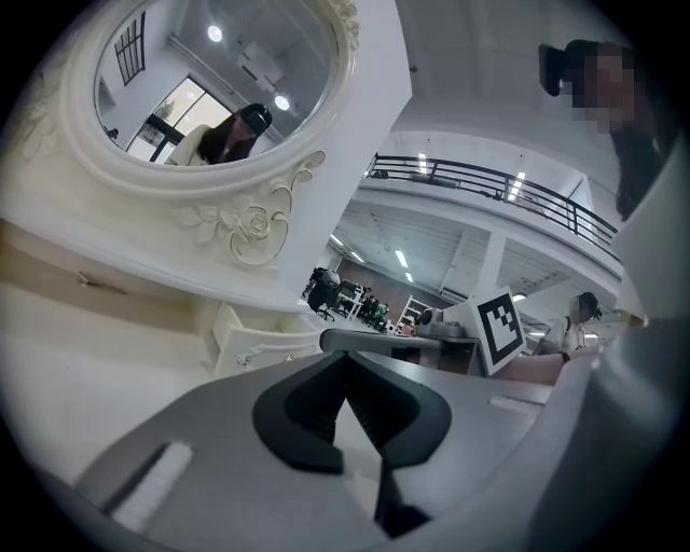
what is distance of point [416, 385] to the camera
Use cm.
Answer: Point [416, 385] sits about 6.2 centimeters away.
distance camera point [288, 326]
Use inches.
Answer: Somewhere near 12.0 inches.
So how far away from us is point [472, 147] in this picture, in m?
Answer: Approximately 2.961 meters.
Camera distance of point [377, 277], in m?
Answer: Looks like 5.237 meters.
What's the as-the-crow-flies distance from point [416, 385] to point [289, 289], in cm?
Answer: About 45.6 centimeters.
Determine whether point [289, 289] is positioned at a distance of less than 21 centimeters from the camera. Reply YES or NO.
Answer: NO
